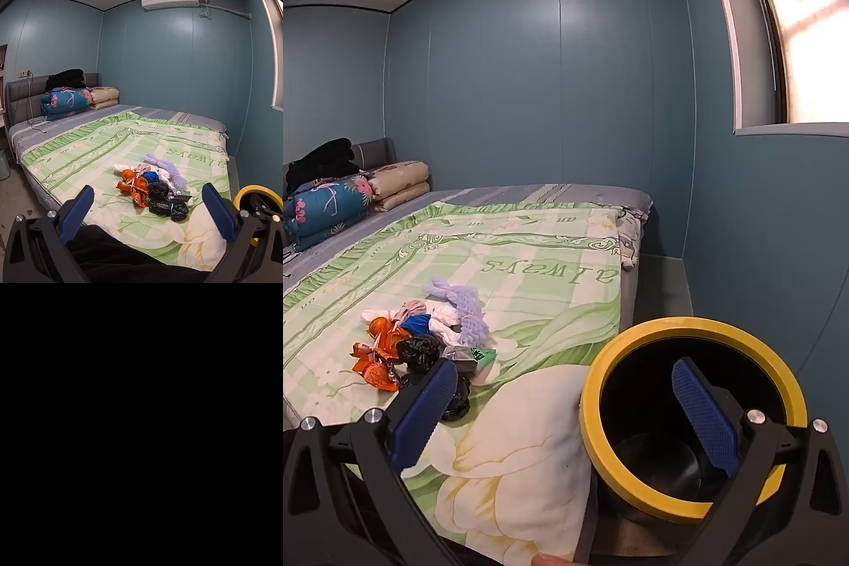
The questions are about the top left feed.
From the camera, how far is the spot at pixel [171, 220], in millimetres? 332 mm.
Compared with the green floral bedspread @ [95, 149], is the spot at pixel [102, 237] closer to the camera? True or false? True.
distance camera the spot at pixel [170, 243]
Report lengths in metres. 0.264 m.
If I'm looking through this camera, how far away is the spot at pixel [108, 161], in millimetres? 644 mm.
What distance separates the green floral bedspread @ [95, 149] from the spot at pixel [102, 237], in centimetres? 55.6 cm.
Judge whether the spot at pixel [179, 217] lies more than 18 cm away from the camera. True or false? True.
